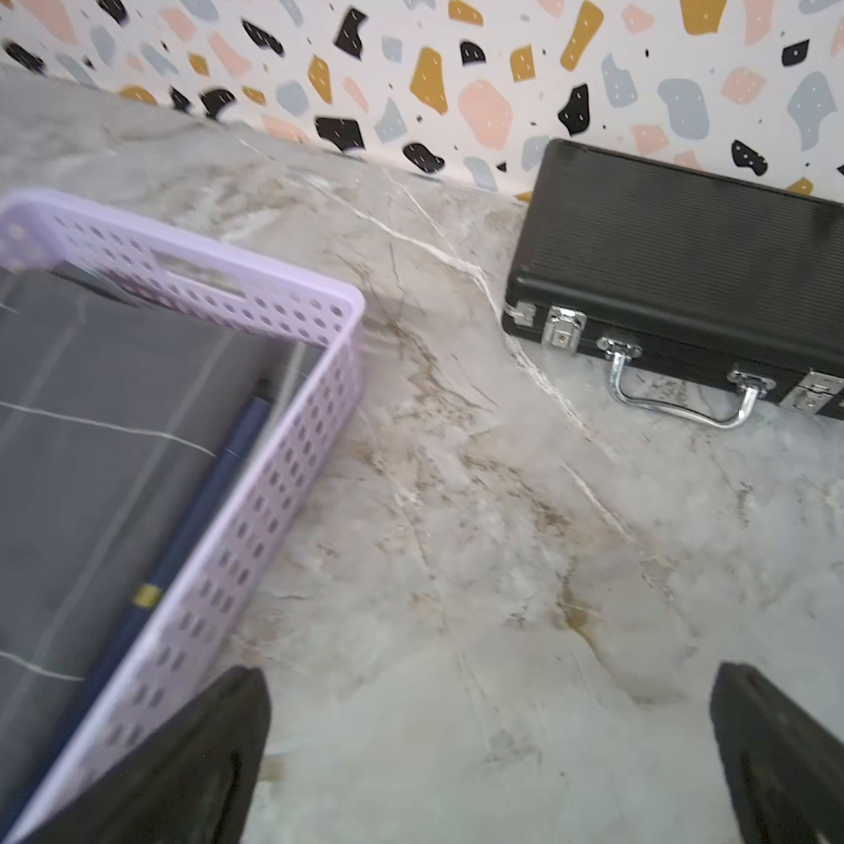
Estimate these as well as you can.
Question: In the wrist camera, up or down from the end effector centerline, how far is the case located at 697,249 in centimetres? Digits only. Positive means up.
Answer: 3.2

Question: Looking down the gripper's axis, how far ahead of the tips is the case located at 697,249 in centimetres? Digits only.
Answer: 34.0

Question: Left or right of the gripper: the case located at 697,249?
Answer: right

